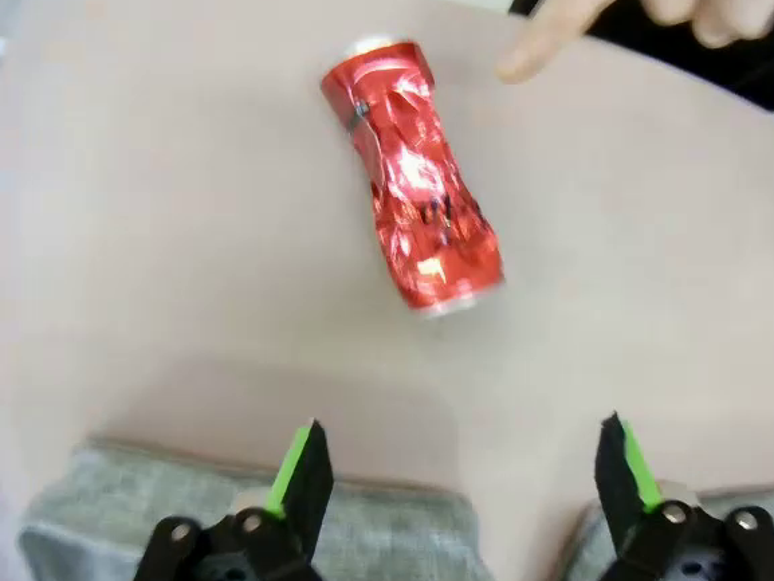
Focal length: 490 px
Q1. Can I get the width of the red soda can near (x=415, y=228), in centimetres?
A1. Approximately 4.1 cm.

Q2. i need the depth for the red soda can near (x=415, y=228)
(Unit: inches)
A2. Its depth is about 8.4 in.

